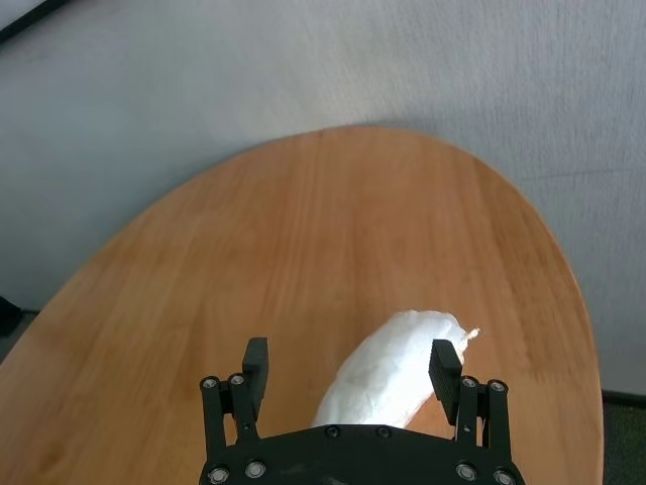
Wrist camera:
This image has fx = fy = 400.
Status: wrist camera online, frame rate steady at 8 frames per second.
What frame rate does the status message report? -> 8 frames per second.
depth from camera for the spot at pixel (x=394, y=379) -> approximately 210 mm
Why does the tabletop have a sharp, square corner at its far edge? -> The far edge is actually rounded.
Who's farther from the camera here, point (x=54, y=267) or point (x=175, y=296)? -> point (x=54, y=267)
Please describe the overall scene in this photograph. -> A wooden surface with a rounded edge stands in front of a plain greyish wall. A white, crumpled, elongated object lies on the surface near the bottom of the view. The two black fingers of a gripper extend into the view from the lower edge.
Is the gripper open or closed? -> The gripper is open.
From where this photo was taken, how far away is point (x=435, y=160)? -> approximately 373 mm
